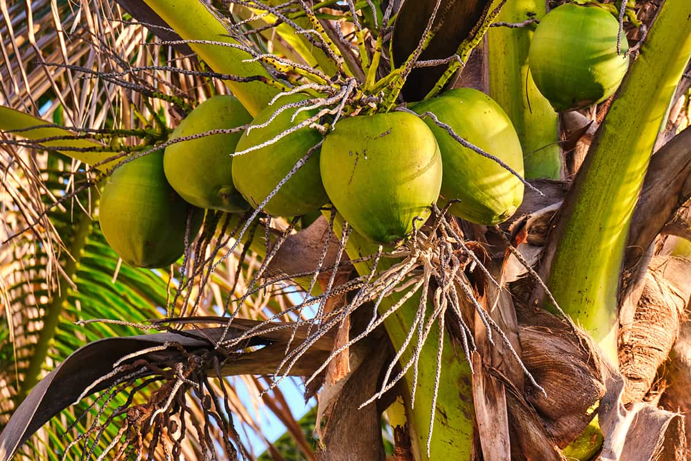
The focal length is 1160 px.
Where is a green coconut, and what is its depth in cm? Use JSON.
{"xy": [471, 166], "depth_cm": 186.7}
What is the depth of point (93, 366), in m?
2.267
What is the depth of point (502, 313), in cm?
220.1
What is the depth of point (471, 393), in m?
2.184
